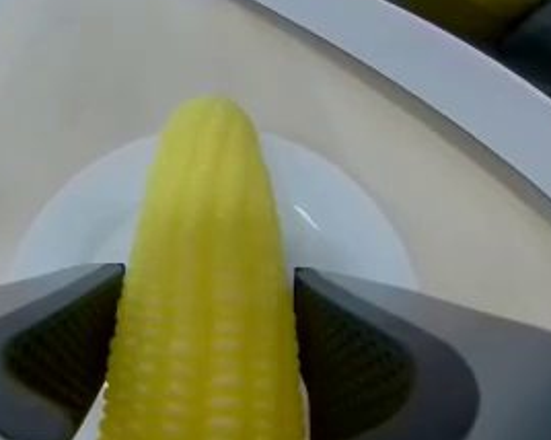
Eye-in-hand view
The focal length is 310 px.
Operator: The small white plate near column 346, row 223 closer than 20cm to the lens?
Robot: Yes.
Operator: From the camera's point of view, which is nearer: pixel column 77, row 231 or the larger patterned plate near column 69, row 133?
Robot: Larger patterned plate not visible.
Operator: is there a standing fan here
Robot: No.
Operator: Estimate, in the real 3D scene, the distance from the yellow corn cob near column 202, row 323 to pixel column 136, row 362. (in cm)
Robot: 2.3cm.
